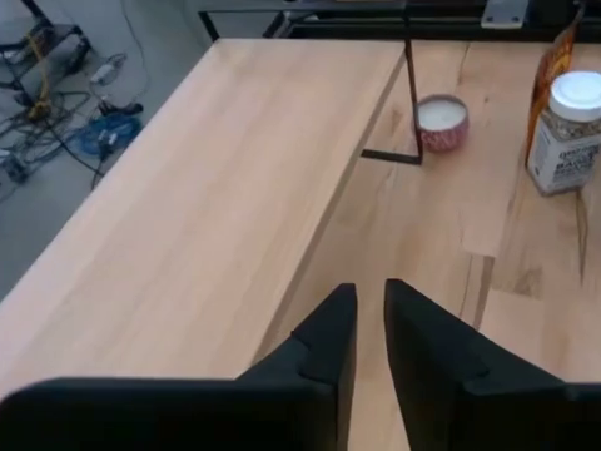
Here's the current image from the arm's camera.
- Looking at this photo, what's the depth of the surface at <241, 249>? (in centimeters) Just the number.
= 25.6
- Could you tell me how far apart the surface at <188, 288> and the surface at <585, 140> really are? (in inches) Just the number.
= 12.6
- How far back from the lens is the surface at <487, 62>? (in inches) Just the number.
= 19.4
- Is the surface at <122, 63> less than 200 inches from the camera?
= yes
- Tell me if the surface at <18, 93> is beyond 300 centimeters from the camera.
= no
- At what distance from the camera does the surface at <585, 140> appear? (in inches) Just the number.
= 12.1
